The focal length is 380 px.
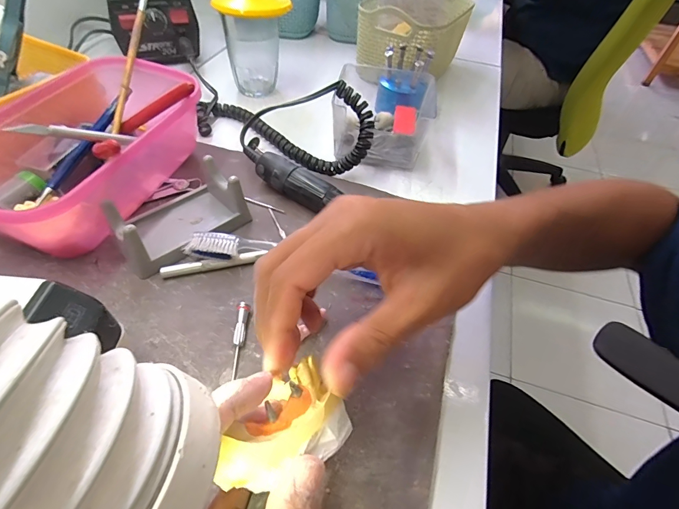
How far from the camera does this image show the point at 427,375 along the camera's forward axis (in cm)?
23.9

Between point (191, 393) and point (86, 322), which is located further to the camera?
point (86, 322)

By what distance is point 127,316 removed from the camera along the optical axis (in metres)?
0.247

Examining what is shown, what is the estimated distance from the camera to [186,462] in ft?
0.323

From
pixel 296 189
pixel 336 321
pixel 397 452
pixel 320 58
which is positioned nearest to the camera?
pixel 397 452

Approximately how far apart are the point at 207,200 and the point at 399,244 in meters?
0.209

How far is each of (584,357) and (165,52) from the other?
1.177 metres

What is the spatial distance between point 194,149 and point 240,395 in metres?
0.295

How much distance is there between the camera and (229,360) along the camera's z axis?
23.4 centimetres

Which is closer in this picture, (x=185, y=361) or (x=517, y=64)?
(x=185, y=361)

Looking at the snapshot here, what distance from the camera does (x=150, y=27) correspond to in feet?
1.493

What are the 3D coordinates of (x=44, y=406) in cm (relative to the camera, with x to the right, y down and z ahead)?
(-6.4, 3.3, 8.0)

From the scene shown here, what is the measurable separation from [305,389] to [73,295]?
0.127 meters

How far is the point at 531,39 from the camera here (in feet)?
3.790

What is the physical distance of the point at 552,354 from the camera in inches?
42.09

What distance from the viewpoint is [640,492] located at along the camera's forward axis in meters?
0.383

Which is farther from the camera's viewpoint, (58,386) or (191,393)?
(191,393)

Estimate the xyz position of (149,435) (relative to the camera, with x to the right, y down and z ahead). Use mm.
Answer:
(-49, 47, 97)

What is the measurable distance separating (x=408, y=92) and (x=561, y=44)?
3.280ft

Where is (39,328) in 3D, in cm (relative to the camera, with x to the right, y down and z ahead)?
(-7.8, 1.9, 9.6)

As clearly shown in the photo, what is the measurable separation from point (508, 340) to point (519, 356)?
5.4cm

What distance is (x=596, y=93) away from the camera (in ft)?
3.606

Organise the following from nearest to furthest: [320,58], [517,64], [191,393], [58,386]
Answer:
[58,386], [191,393], [320,58], [517,64]
